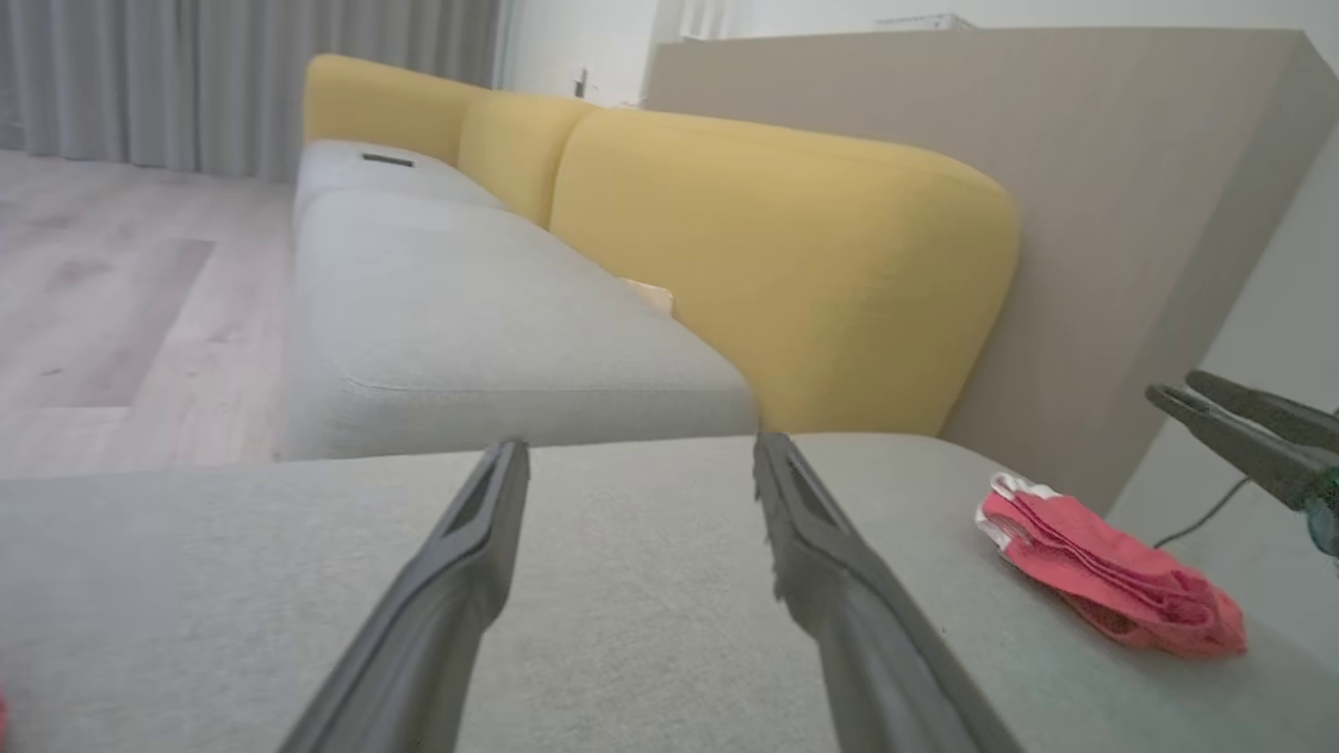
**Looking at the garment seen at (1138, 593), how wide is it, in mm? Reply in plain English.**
Close to 64 millimetres.

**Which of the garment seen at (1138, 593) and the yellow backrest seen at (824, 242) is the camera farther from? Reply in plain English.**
Farther: the yellow backrest

